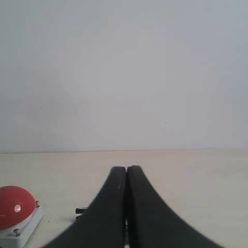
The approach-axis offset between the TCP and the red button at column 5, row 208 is 219 millimeters.
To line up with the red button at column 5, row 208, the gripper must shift left.
